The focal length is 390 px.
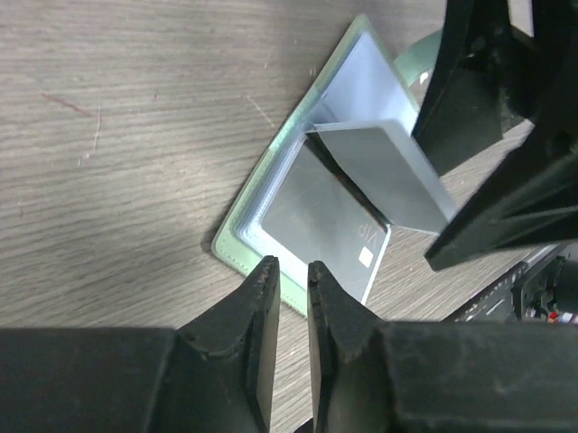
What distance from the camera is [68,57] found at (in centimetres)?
13.8

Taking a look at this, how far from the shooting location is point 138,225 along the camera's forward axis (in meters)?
0.158

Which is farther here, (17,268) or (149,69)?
(149,69)

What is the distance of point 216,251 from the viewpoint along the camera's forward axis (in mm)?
176

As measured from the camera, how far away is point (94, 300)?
15.0 centimetres

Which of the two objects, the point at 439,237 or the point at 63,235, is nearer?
the point at 63,235

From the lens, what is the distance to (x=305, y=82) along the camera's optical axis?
205mm

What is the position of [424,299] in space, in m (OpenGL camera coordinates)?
(0.103, -0.063, -0.295)

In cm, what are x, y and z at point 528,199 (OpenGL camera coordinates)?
(9.2, 0.6, -14.7)

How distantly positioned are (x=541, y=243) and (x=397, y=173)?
0.068 meters

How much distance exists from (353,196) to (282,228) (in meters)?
0.057

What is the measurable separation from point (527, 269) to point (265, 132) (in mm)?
371

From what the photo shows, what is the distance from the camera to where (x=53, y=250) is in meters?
0.140

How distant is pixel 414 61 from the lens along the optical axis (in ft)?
0.826

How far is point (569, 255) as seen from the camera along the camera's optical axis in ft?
1.588

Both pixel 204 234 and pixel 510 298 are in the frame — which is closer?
pixel 204 234

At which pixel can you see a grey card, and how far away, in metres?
[380, 176], 0.199 metres

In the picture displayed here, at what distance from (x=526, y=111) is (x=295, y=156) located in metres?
0.117

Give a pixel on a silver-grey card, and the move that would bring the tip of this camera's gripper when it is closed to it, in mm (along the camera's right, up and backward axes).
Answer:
(321, 216), offset (17, 19, -71)
